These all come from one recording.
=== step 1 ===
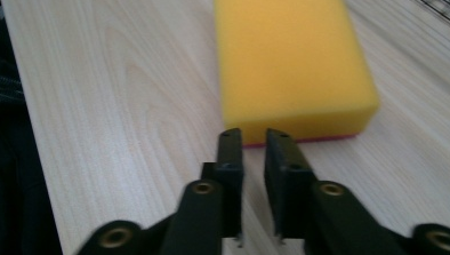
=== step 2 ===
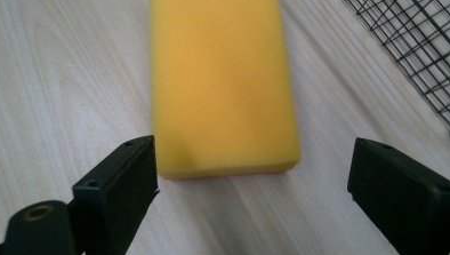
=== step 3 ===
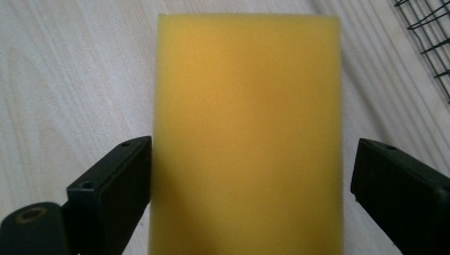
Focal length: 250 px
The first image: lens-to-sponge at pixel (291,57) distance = 12.2 cm
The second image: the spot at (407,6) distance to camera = 16.2 cm
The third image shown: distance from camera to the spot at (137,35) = 12.6 cm
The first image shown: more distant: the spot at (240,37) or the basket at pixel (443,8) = the basket at pixel (443,8)
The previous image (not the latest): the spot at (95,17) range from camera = 16.4 cm
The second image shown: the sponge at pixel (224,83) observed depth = 12.2 cm
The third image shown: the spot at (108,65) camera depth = 12.5 cm
